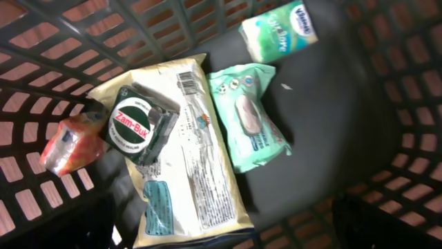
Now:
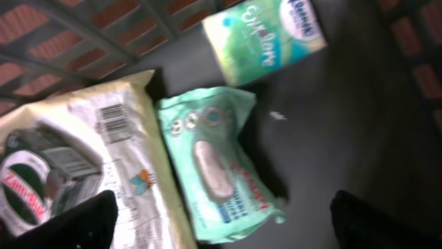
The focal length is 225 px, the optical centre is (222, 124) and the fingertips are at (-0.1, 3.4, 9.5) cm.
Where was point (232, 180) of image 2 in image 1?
[260, 121]
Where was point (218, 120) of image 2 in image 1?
[252, 83]
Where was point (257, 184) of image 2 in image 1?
[275, 127]
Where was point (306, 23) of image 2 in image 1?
[305, 26]
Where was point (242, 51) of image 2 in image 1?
[267, 41]
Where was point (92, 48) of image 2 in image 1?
[181, 34]
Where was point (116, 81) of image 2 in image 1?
[185, 58]
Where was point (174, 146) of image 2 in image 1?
[219, 102]
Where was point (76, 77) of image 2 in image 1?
[161, 54]
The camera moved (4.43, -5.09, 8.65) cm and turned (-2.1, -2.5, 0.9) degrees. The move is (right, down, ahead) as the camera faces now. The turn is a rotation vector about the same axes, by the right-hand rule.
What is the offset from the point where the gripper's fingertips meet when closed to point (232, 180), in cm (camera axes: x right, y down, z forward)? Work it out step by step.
Same point in image 1: (260, 121)
Lens distortion: small
Without the rotation = (260, 121) rotated by (2.1, 2.5, -0.9) degrees = (270, 112)
Disparity in y = 112 - 180 = -68 px
Pixels from centre = 112 - 124 = -12 px
Depth = (focal length * move down - pixels from centre * move ahead) / disparity = (225 * (-5.09) - (-12) * 8.65) / (-68) = (-1145.25 - (-103.8)) / (-68) = -1041.45 / (-68) = 15.3 cm
Right of the camera = (x - centre x) * depth / focal length = (232 - 222) * 15.3 / 225 = 0.7 cm
Down from the camera = (y - centre y) * depth / focal length = (180 - 124) * 15.3 / 225 = 3.8 cm
From the fingertips = (right, down, depth) - fingertips = (0.7, 3.8, 15.3) - (-0.1, 3.4, 9.5) = (0.8, 0.4, 5.8) cm
Would closing now pinch that exact spot? no
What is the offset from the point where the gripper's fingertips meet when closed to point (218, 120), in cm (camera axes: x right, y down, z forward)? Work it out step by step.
Same point in image 1: (252, 83)
Lens distortion: small
Without the rotation = (252, 83) rotated by (2.1, 2.5, -0.9) degrees = (262, 74)
Disparity in y = 74 - 120 = -46 px
Pixels from centre = 74 - 124 = -50 px
Depth = (focal length * move down - pixels from centre * move ahead) / disparity = (225 * (-5.09) - (-50) * 8.65) / (-46) = (-1145.25 - (-432.5)) / (-46) = -712.75 / (-46) = 15.5 cm
Right of the camera = (x - centre x) * depth / focal length = (218 - 222) * 15.5 / 225 = -0.3 cm
Down from the camera = (y - centre y) * depth / focal length = (120 - 124) * 15.5 / 225 = -0.3 cm
From the fingertips = (right, down, depth) - fingertips = (-0.3, -0.3, 15.5) - (-0.1, 3.4, 9.5) = (-0.2, -3.7, 6.0) cm
Would closing now pinch that exact spot? no
